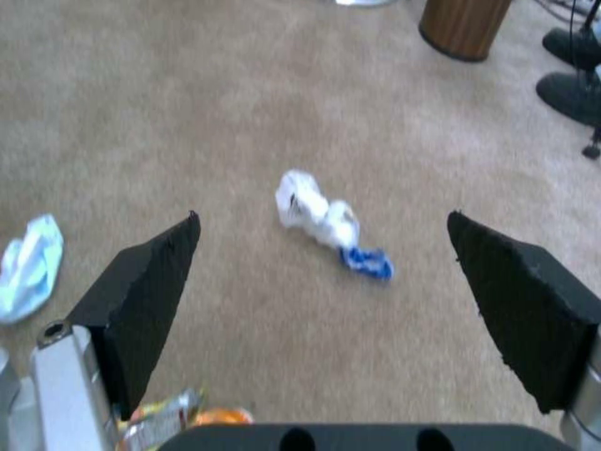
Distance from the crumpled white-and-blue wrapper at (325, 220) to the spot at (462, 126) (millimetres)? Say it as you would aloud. Four hundred fifty-three millimetres.
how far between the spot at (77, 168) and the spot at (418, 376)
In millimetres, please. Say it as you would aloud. Five hundred sixty-two millimetres.
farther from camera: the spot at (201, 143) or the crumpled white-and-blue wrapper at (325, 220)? The spot at (201, 143).
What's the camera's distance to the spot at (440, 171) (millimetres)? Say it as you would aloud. Five hundred ninety-five millimetres.
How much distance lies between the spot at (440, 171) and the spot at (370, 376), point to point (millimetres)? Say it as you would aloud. Three hundred sixty-two millimetres.
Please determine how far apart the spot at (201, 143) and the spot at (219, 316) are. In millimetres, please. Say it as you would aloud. Two hundred sixty-five millimetres.
